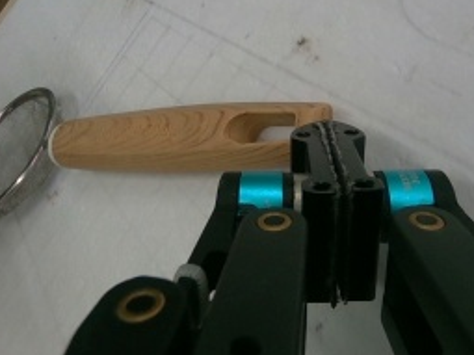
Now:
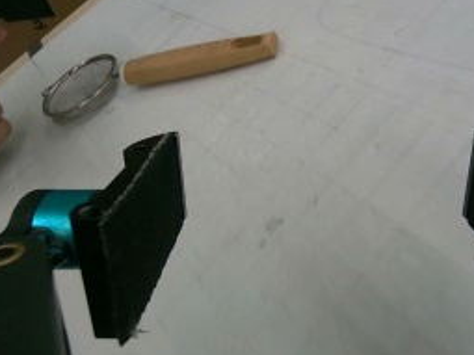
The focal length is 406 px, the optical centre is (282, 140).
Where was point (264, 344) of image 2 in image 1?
out of view
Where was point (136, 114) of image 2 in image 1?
[87, 213]
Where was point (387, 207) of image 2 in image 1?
out of view
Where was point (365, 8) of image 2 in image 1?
out of view
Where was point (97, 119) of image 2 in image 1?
[36, 212]
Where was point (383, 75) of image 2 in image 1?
out of view
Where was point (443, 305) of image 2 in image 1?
out of view
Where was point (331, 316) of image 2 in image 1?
out of view
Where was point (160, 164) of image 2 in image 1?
on the gripper
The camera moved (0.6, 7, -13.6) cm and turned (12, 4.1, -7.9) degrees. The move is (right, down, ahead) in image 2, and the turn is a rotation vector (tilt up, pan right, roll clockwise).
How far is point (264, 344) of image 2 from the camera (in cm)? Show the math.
In image 1: out of view, so can't triangulate
Estimated depth ≈ 15.1 cm
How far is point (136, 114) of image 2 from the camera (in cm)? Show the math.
In image 1: (87, 213)
Lens distortion: small
Corrected for the turn = (87, 213) rotated by (-12, -4.1, 7.9) degrees = (22, 277)
Shift in y = 277 - 114 = 163 px
Pixels from centre = 277 - 140 = 137 px
Depth = (focal length * move down - pixels from centre * move ahead) / shift = (406 * 7 - 137 * (-13.6)) / 163 = (2842 - (-1863.2)) / 163 = 4705.2 / 163 = 28.9 cm
